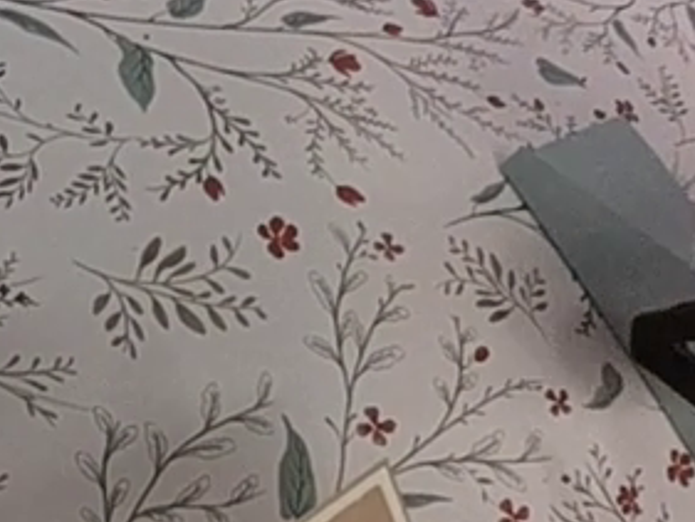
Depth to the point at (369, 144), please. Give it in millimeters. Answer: Its depth is about 360 mm.
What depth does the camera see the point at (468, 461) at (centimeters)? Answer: Approximately 30.1 cm.
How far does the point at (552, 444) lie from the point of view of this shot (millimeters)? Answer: It's roughly 320 mm from the lens.
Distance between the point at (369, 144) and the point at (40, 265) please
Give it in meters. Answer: Close to 0.152 m.
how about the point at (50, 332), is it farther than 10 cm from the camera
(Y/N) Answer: Y
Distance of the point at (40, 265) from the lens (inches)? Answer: Looks like 10.7 in.
